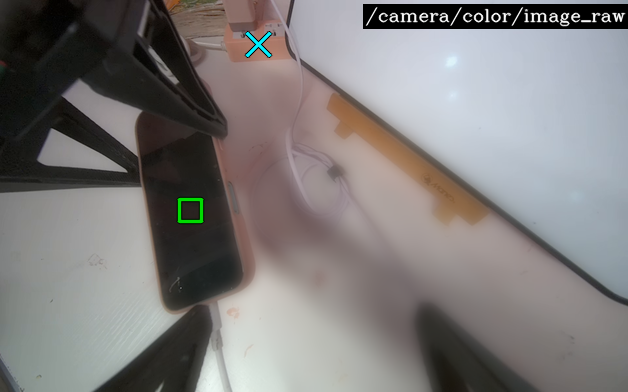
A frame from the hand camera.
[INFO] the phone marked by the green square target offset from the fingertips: 0.081 m to the left; 0.013 m up; 0.063 m forward
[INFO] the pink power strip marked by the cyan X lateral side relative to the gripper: left
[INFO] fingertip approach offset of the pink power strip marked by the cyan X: 0.351 m
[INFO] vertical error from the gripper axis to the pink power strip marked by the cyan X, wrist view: 0.130 m up
